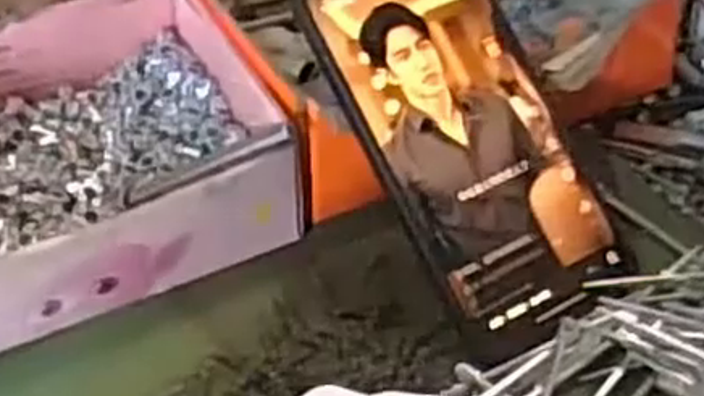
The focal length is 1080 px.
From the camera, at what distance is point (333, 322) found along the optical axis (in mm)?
410

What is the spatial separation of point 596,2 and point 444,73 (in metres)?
0.144

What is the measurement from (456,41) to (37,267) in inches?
6.89

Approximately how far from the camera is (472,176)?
404 mm

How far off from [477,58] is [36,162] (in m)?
0.190

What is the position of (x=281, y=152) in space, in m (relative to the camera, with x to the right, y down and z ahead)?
(-0.026, -0.017, 0.404)

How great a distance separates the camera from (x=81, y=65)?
1.602ft

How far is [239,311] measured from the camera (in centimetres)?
41.7

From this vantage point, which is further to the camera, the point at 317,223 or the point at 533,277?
the point at 317,223

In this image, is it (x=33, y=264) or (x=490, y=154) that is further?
(x=490, y=154)

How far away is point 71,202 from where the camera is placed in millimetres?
440

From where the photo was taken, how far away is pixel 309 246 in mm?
439

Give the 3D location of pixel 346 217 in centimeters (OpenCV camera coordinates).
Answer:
(-0.2, 0.8, 44.8)

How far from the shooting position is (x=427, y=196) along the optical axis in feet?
1.309

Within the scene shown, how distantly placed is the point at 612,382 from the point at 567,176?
79 millimetres

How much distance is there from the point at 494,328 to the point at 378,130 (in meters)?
0.084

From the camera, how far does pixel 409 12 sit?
0.411m

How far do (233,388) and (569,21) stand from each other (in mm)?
235

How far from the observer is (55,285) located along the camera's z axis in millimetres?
386

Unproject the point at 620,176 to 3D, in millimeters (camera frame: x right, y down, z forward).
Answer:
(116, -9, 463)
